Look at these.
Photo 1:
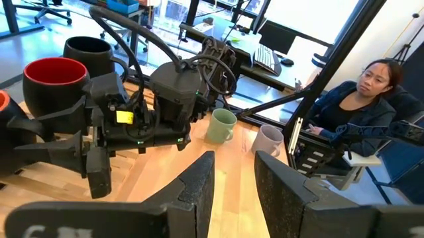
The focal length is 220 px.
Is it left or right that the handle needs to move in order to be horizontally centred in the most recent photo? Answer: right
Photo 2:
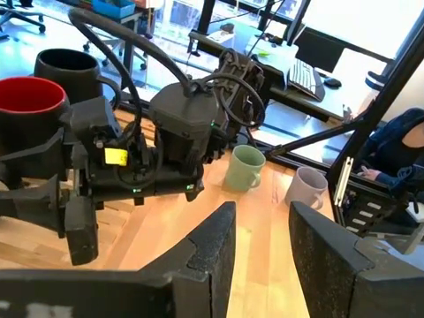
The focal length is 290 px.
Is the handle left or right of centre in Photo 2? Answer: left
